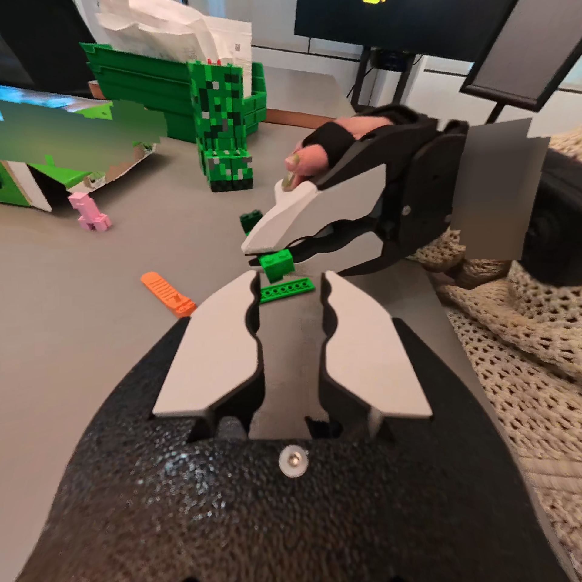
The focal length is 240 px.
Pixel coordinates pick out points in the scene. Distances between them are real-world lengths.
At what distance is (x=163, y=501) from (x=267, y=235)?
120mm

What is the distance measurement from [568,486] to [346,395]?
7.17 inches

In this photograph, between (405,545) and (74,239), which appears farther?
(74,239)

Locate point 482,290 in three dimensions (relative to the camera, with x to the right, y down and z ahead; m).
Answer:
(0.215, 0.000, 0.273)

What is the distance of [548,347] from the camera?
6.22 inches

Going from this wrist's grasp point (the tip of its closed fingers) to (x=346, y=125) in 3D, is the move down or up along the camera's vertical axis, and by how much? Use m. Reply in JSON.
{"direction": "up", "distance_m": 0.094}

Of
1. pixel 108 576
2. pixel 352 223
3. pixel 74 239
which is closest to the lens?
pixel 108 576

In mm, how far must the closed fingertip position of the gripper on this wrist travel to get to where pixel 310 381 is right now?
91

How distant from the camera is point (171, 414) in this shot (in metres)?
0.062

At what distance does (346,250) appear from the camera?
160mm

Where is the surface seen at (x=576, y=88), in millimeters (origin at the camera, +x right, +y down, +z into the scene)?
(3274, -2323, 2795)

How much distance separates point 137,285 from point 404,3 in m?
2.942

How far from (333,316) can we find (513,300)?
8.61 inches

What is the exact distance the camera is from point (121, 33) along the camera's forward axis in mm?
410

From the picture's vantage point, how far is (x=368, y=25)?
197.4 centimetres

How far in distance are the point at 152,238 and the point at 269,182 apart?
0.745 ft

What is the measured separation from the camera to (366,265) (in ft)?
0.578

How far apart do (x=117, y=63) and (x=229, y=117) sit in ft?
1.019

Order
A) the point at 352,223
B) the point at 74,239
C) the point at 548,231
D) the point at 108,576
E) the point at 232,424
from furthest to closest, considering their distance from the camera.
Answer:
the point at 74,239 > the point at 352,223 > the point at 548,231 > the point at 232,424 > the point at 108,576

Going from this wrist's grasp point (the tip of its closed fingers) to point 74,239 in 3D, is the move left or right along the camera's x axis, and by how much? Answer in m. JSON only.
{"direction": "left", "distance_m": 0.243}

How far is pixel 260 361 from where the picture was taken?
76 millimetres

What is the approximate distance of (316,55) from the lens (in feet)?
9.920

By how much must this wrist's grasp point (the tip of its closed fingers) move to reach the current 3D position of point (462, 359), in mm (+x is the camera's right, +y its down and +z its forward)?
(151, 69, 72)

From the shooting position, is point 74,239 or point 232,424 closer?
point 232,424

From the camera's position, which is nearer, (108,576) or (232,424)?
(108,576)

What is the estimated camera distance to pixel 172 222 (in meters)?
0.316

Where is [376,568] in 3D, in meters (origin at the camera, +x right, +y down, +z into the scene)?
(0.013, 0.043, 0.038)
